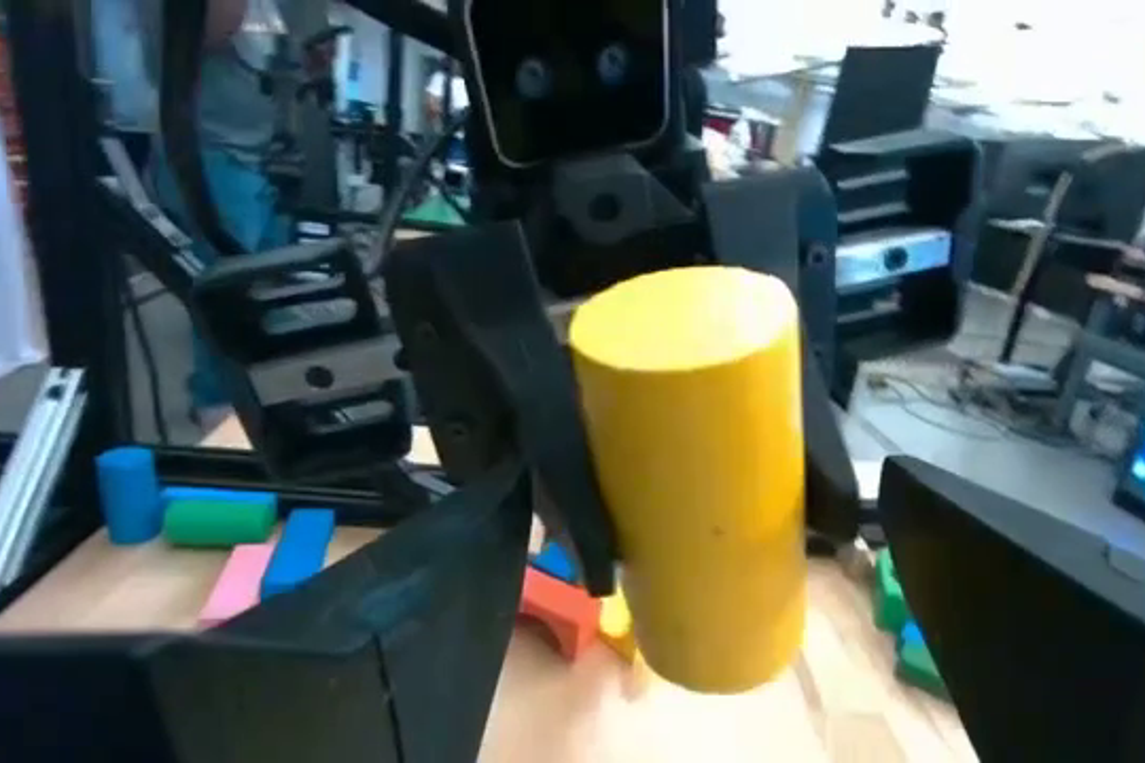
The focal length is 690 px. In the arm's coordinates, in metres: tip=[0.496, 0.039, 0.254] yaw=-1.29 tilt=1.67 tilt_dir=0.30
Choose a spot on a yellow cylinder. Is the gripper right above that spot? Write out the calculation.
Yellow cylinder: pixel (683, 338)
Spot straight below the gripper: below the image
Offset right in the image ≈ -0.009 m
Offset up in the image ≈ -0.023 m (measured in the arm's xy plane; from this camera angle, the point appears above the landing spot)
Image right, in the arm's axes = (cos(yaw), sin(yaw)) = (cos(-1.29), sin(-1.29)) = (0.277, -0.961)
Image up, in the arm's axes = (-sin(yaw), cos(yaw)) = (0.961, 0.277)
Move = offset right × image right + offset up × image up = -0.009 × (0.277, -0.961) + (-0.023) × (0.961, 0.277) = (-0.025, 0.002) m
New position = tip + move = (0.496, 0.039) + (-0.025, 0.002) = (0.471, 0.041) m
Length of the move = √((-0.025)² + 0.002²) = 0.025 m
Lined up (within 0.02 m)? 0.025 ≥ 0.02, so no
